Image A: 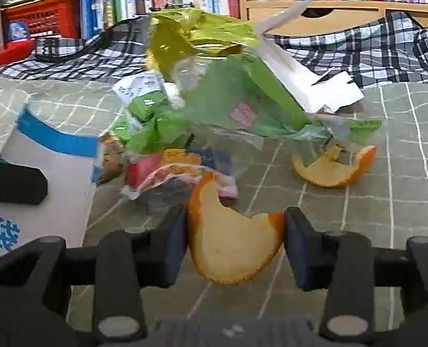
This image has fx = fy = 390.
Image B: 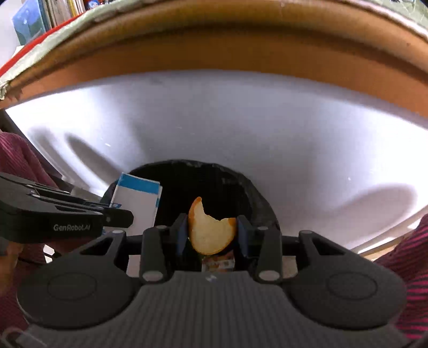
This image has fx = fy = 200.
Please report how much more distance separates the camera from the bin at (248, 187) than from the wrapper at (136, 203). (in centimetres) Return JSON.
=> {"answer_cm": 8.4}
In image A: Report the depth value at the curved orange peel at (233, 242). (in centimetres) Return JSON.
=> {"answer_cm": 12.8}
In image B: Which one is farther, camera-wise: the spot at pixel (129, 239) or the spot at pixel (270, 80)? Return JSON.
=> {"answer": "spot at pixel (270, 80)"}
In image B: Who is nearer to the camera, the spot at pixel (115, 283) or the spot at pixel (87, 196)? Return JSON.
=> {"answer": "spot at pixel (115, 283)"}
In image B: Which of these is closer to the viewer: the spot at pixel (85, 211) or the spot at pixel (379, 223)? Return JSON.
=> {"answer": "spot at pixel (85, 211)"}
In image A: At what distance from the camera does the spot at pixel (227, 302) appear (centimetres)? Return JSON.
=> {"answer_cm": 18.0}
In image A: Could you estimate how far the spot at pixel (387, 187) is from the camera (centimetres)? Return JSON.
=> {"answer_cm": 24.9}
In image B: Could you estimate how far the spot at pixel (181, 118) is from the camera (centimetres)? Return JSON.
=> {"answer_cm": 24.5}
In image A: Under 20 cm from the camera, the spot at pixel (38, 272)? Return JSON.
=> {"answer": true}
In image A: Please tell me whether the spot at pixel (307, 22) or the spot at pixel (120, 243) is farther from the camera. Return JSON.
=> {"answer": "spot at pixel (307, 22)"}
